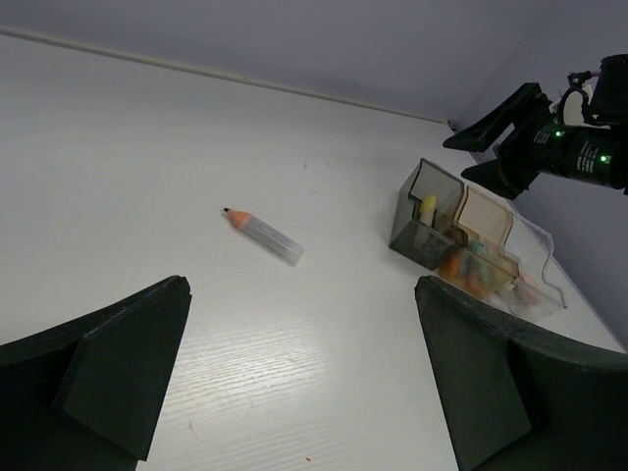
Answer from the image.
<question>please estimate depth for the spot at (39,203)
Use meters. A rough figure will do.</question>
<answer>Somewhere near 0.35 meters.</answer>
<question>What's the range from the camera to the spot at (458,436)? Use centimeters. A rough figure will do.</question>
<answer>11 centimeters, roughly.</answer>
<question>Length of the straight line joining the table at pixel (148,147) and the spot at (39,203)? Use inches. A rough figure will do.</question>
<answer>Estimated: 6 inches.</answer>
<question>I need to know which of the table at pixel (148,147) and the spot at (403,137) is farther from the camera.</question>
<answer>The spot at (403,137) is deeper.</answer>
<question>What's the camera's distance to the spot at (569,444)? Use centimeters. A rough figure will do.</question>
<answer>6 centimeters from the camera.</answer>
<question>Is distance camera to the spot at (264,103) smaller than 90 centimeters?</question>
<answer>Yes.</answer>
